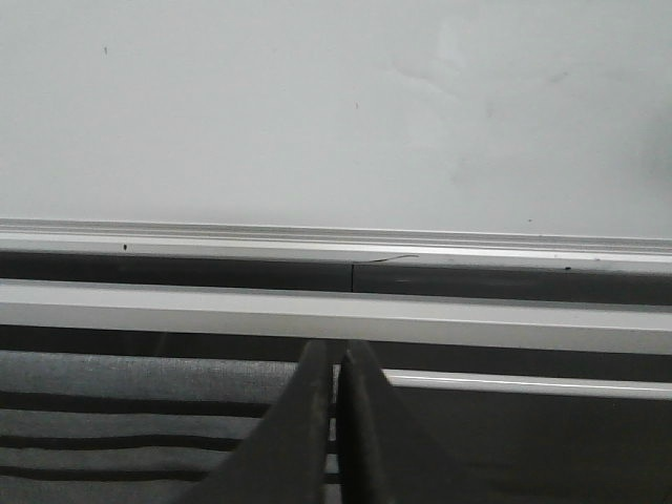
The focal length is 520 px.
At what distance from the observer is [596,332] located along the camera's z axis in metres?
0.278

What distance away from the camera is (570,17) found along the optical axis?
0.189 meters

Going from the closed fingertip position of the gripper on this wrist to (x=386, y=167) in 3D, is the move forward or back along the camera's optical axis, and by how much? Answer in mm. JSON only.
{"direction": "forward", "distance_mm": 113}

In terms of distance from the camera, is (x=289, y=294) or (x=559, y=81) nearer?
(x=559, y=81)

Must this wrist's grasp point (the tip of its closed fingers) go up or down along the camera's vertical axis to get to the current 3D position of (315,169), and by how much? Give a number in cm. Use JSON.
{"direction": "up", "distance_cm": 6.1}

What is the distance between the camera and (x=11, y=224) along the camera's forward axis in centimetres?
26.3

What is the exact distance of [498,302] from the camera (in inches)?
10.80

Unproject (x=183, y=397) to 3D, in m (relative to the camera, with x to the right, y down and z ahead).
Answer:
(-0.097, 0.105, 0.329)

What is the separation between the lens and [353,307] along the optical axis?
284mm

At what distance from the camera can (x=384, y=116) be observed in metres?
0.216

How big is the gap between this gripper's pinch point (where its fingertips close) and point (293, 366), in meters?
0.205

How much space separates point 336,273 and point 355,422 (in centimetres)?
18.5

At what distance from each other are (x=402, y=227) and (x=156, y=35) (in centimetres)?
13.4

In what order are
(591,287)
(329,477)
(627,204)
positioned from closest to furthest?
(329,477)
(627,204)
(591,287)

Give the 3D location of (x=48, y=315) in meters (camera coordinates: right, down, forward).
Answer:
(-0.160, 0.047, 0.290)

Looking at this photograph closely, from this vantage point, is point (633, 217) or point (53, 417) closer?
point (633, 217)

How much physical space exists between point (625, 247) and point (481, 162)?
8.4 centimetres

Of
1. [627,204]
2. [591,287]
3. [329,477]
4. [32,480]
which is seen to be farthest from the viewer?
[32,480]

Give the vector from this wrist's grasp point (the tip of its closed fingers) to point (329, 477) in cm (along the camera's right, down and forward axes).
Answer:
(-0.2, 5.7, 7.5)

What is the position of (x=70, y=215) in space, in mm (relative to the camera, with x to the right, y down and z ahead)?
(-131, -8, 258)

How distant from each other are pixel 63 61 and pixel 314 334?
178 millimetres

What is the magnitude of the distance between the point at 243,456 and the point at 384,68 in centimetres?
16.7

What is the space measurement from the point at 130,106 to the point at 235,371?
0.170m

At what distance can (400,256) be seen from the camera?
256mm

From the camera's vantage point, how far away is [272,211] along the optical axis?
0.812 feet

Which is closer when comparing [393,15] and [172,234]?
[393,15]

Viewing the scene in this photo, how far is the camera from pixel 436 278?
26.3cm
